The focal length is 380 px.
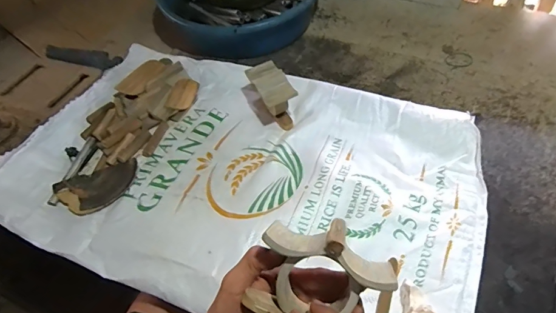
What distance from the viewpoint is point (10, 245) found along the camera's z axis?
126.9 cm

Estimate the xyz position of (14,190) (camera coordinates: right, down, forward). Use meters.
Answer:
(-0.393, 0.052, 0.598)

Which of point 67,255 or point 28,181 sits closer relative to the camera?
point 67,255

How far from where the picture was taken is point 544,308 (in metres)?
0.420

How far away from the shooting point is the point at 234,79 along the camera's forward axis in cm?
74.7

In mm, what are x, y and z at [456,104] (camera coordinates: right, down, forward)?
(314, -92, 649)

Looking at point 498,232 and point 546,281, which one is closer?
point 546,281

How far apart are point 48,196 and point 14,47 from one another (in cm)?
58.8

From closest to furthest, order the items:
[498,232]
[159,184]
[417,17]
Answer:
1. [498,232]
2. [159,184]
3. [417,17]

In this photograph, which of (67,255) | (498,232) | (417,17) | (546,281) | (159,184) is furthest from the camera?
(417,17)

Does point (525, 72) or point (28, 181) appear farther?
point (525, 72)

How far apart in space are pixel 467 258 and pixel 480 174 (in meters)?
0.142

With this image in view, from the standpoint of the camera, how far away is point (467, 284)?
1.438ft

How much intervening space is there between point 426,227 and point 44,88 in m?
0.713

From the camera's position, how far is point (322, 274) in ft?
1.112

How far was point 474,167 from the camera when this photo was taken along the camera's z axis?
1.773 feet

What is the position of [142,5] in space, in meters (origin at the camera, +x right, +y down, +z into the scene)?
(-0.323, -0.361, 0.953)

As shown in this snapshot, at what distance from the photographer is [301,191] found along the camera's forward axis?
55.4cm

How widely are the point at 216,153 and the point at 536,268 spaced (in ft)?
1.607

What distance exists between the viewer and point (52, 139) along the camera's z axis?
0.665 meters

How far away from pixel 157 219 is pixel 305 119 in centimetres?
28.9

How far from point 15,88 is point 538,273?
918 millimetres

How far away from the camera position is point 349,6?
2.907 ft
